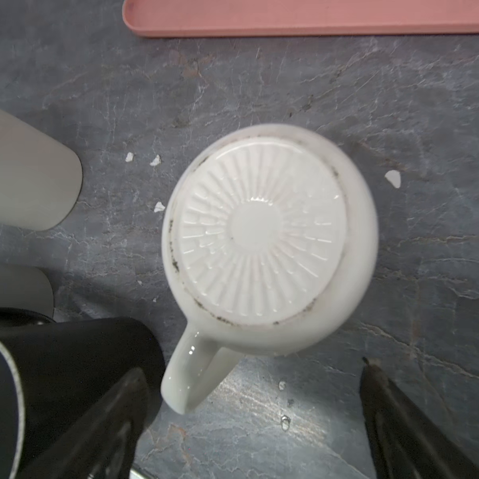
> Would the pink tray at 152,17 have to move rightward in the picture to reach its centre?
yes
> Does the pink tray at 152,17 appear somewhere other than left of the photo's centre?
no
